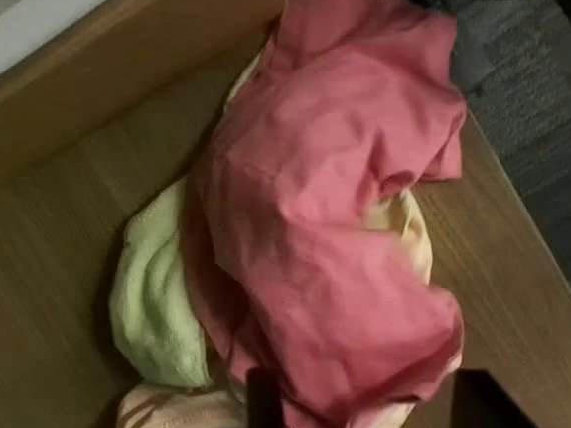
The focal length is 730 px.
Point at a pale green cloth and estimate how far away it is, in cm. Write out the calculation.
Pixel: (157, 330)
Endpoints: (142, 210), (165, 384)
Size in pixels = √((165 - 142)² + (384 - 210)²) = 176 px
True size ≈ 14.6 cm
Depth = focal length × true size / size in pixels = 730 × 14.6 / 176 = 60.6 cm
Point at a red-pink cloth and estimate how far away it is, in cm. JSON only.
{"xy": [320, 310], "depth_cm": 51.6}
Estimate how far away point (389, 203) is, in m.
0.579
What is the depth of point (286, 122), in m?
0.522
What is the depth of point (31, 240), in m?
0.636
